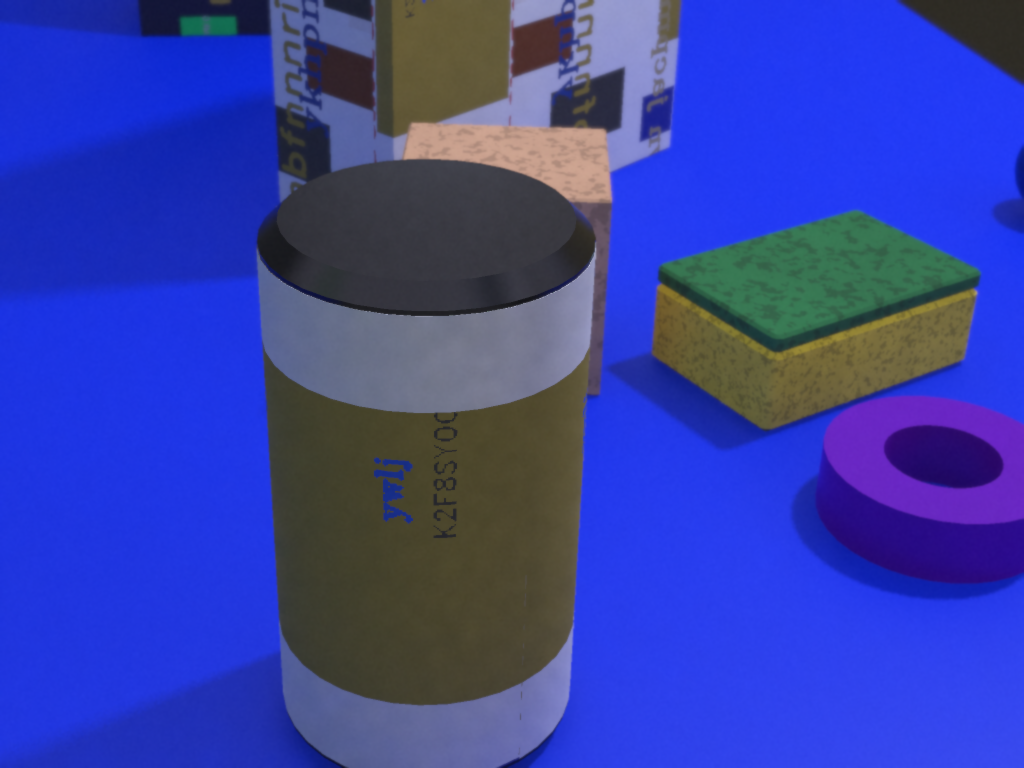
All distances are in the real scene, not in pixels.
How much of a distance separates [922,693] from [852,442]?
8.3 centimetres

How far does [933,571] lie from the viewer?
1.330 ft

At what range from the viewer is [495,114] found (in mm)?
574

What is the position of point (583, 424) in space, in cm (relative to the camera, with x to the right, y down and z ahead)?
(1.5, 0.8, 31.7)

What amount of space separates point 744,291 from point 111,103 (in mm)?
350

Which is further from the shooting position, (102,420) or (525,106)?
(525,106)

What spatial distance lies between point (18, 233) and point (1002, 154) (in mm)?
410

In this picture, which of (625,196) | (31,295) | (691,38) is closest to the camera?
(31,295)

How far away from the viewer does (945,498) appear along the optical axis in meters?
0.406

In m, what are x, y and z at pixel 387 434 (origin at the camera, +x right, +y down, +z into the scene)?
(-0.023, 0.009, 0.289)

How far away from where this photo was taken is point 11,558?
405 mm

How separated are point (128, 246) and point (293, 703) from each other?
273 millimetres

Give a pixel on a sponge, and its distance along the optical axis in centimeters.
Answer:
(812, 316), 46.2 centimeters

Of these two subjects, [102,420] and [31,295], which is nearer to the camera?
[102,420]

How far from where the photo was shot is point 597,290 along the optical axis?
466mm

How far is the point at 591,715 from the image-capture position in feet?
1.177

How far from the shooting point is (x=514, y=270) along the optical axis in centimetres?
28.2

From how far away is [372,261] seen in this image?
283 millimetres
